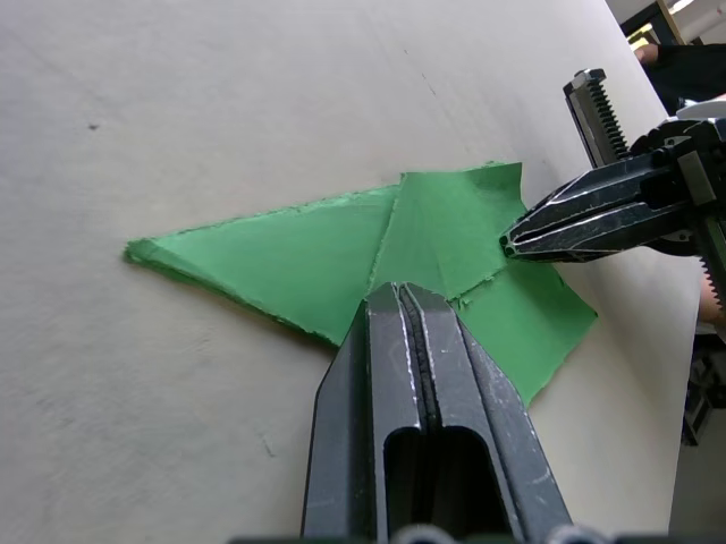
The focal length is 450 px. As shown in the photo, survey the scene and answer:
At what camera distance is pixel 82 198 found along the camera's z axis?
7.3 cm

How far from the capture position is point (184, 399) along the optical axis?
0.07 meters

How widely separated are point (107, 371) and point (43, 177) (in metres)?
0.03

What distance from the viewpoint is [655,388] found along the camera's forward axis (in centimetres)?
20.2

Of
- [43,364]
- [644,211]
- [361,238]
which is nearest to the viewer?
[43,364]

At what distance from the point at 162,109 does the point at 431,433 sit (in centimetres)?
7.7

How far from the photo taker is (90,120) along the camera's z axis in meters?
0.08

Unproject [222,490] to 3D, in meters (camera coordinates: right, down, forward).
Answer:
(-0.022, 0.034, 0.071)

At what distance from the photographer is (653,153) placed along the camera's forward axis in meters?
0.17

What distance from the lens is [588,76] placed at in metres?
0.19

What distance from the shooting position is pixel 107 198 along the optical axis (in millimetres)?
75

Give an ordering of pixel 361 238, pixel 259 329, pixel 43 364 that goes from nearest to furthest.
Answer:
pixel 43 364 → pixel 259 329 → pixel 361 238

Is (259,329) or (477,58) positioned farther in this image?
(477,58)

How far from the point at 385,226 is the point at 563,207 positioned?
0.235 feet

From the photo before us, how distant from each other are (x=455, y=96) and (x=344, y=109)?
2.59 inches

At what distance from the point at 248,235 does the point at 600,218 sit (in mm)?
121

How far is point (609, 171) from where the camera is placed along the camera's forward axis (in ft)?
0.52

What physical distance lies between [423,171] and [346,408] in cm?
9.2

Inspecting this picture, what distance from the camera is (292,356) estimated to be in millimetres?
86

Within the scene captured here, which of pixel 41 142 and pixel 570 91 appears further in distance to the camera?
pixel 570 91

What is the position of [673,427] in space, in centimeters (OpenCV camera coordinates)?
(13.7, 6.9, 19.9)

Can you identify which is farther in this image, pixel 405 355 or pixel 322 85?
pixel 322 85

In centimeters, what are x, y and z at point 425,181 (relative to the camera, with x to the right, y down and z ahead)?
(1.8, -2.7, 13.6)
